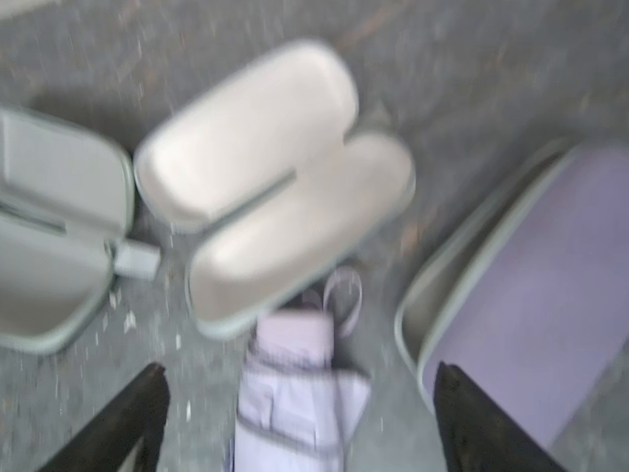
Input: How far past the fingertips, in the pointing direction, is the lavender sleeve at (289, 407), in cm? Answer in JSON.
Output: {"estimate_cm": 6.8}
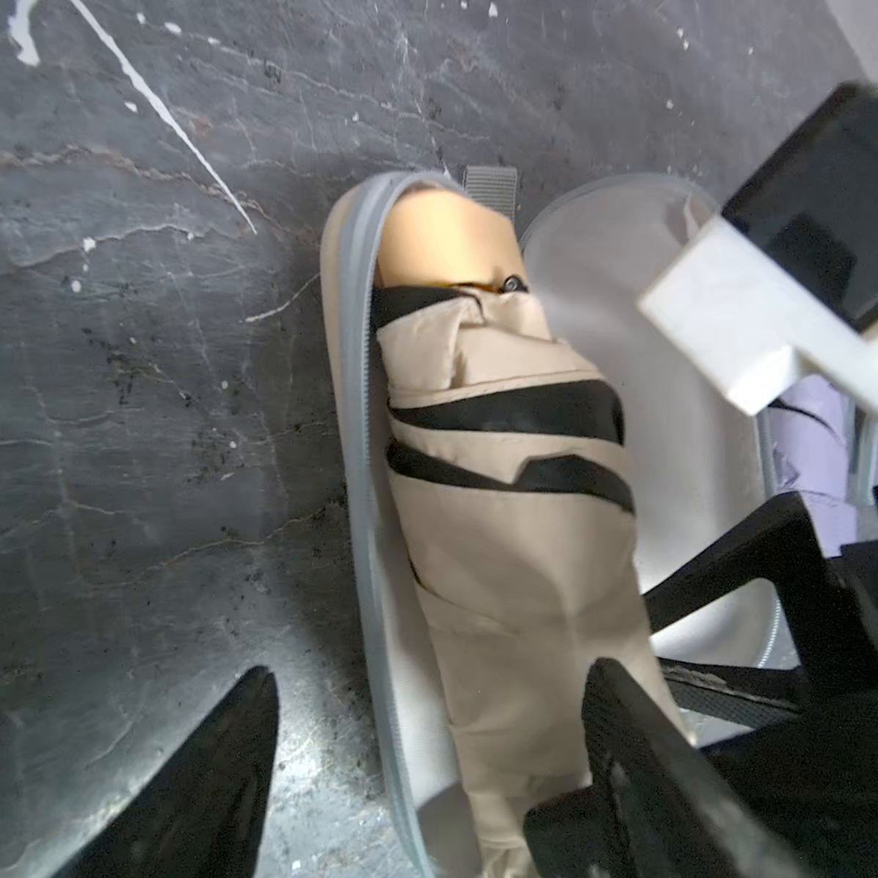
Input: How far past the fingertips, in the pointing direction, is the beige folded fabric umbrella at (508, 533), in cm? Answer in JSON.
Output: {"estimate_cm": 2.2}
